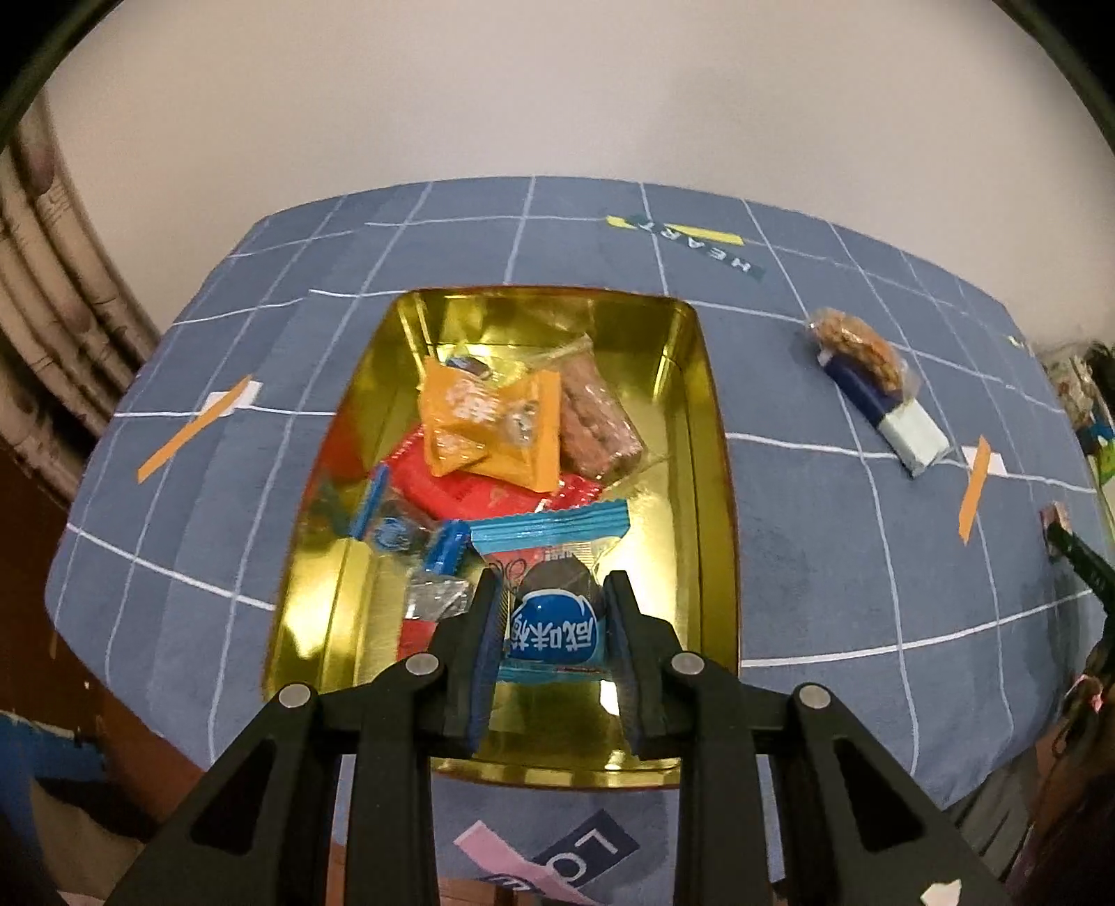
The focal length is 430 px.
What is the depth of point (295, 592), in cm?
15.0
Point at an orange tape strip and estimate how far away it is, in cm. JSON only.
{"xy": [230, 398], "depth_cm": 25.6}
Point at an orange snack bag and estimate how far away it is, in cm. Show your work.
Pixel: (505, 432)
Edges: (421, 417), (559, 433)
Size in pixels = sqrt((559 - 421)^2 + (433 - 417)^2) = 139 px
Real size: about 6.4 cm
Distance from the camera = focal length * real size / size in pixels = 430 * 6.4 / 139 = 19.8 cm
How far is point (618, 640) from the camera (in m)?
0.090
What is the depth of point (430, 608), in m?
0.150
